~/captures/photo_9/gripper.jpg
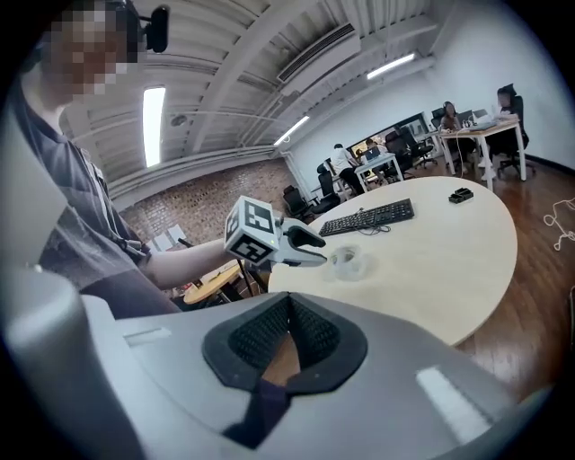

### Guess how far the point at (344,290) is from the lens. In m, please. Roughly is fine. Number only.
0.3

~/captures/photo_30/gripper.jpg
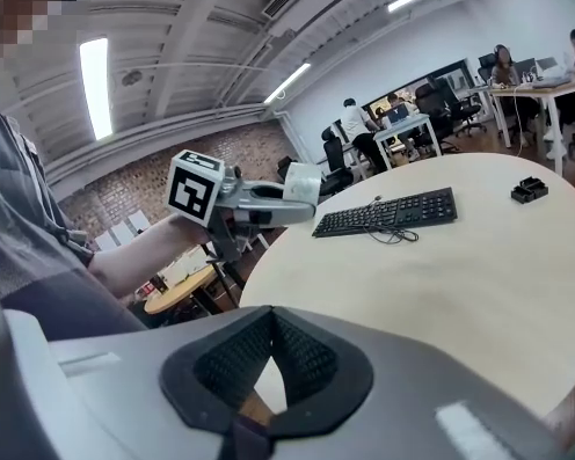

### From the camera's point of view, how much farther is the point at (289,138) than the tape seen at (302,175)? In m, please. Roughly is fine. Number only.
4.1

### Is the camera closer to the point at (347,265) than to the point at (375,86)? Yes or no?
yes

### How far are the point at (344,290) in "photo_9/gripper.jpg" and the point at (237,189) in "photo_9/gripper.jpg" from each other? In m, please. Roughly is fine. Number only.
3.2

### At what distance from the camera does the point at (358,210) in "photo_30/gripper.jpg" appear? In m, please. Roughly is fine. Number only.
0.6

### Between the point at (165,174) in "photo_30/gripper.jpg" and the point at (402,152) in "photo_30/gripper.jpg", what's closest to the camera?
point at (165,174) in "photo_30/gripper.jpg"

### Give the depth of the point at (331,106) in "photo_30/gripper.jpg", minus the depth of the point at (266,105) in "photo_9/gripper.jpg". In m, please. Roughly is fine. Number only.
1.3

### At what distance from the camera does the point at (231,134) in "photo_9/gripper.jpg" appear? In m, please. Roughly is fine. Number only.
2.5

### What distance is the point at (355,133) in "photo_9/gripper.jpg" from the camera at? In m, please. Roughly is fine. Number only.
3.2

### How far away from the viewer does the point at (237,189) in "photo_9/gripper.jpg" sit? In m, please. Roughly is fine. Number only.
3.0

